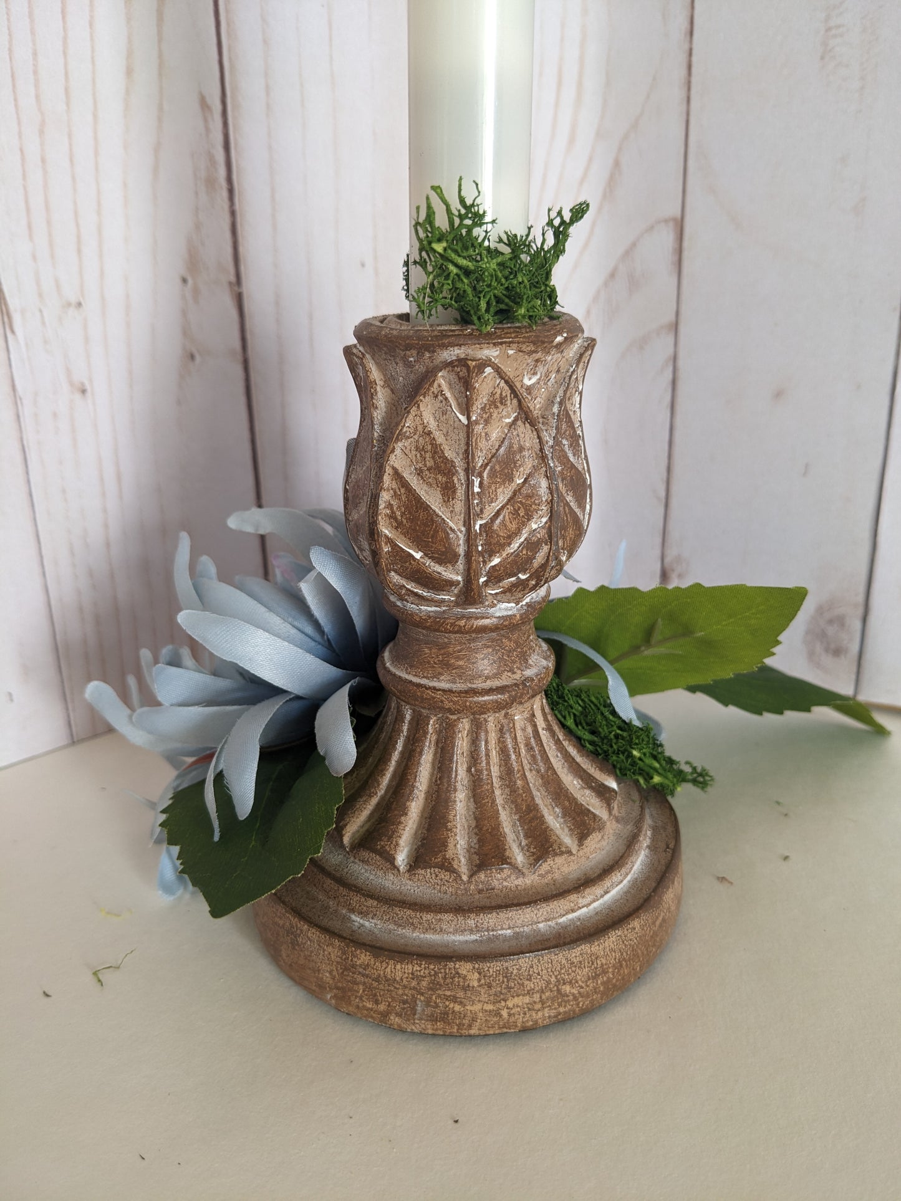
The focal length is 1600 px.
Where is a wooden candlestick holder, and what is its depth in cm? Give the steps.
Pixel: (471, 720)
Edges: (466, 330), (481, 1032)
Size in pixels = sqrt((481 - 466)^2 + (1032 - 330)^2) = 702 px
Physical size: about 13.2 cm
Distance from the camera = focal length * physical size / size in pixels = 1600 * 13.2 / 702 = 30.1 cm
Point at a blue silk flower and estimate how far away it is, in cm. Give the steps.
Pixel: (259, 667)
Edges: (158, 883), (348, 541)
Size in pixels = sqrt((348 - 158)^2 + (883 - 541)^2) = 391 px
Physical size: about 8.2 cm
Distance from the camera = focal length * physical size / size in pixels = 1600 * 8.2 / 391 = 33.6 cm
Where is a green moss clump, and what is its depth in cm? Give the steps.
Pixel: (486, 263)
Edges: (406, 258), (555, 265)
Size in pixels = sqrt((555 - 406)^2 + (265 - 258)^2) = 149 px
Physical size: about 2.7 cm
Distance from the camera = focal length * physical size / size in pixels = 1600 * 2.7 / 149 = 29.0 cm
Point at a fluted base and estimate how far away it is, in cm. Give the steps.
Pixel: (478, 878)
Edges: (259, 925), (676, 835)
Size in pixels = sqrt((676 - 259)^2 + (925 - 835)^2) = 427 px
Physical size: about 8.2 cm
Distance from the camera = focal length * physical size / size in pixels = 1600 * 8.2 / 427 = 30.7 cm
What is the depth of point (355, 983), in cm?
30.2
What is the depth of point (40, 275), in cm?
36.1
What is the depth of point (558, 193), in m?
0.414
